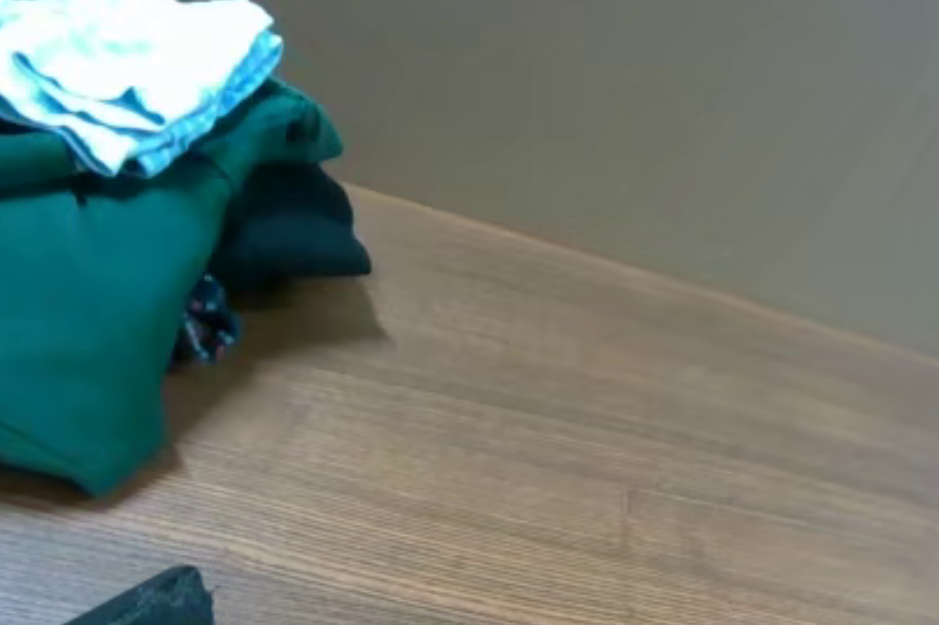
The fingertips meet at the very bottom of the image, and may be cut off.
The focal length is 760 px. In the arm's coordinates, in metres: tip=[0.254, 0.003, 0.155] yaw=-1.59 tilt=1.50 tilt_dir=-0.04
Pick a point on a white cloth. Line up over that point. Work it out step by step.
White cloth: at (110, 66)
Where the gripper would land: below the picture
Offset right in the picture ≈ -0.201 m
Offset up in the picture ≈ 0.273 m
Picture right, in the arm's axes = (cos(yaw), sin(yaw)) = (cos(-1.59), sin(-1.59)) = (-0.019, -1.000)
Picture up, in the arm's axes = (-sin(yaw), cos(yaw)) = (1.000, -0.019)
Move = offset right · picture right + offset up · picture up = -0.201 · (-0.019, -1.000) + 0.273 · (1.000, -0.019) = (0.277, 0.196) m
New position = tip + move = (0.254, 0.003) + (0.277, 0.196) = (0.531, 0.199) m
Distance to move = √(0.277² + 0.196²) = 0.339 m
Already lined up (within 0.02 m)? 0.339 ≥ 0.02, so no
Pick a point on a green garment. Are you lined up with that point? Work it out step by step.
Green garment: at (22, 266)
Where the gripper would land: below the picture
Offset right in the picture ≈ -0.192 m
Offset up in the picture ≈ 0.194 m
Picture right, in the arm's axes = (cos(yaw), sin(yaw)) = (cos(-1.59), sin(-1.59)) = (-0.019, -1.000)
Picture up, in the arm's axes = (-sin(yaw), cos(yaw)) = (1.000, -0.019)
Move = offset right · picture right + offset up · picture up = -0.192 · (-0.019, -1.000) + 0.194 · (1.000, -0.019) = (0.198, 0.188) m
New position = tip + move = (0.254, 0.003) + (0.198, 0.188) = (0.452, 0.191) m
Distance to move = √(0.198² + 0.188²) = 0.273 m
Lined up (within 0.02 m)? 0.273 ≥ 0.02, so no
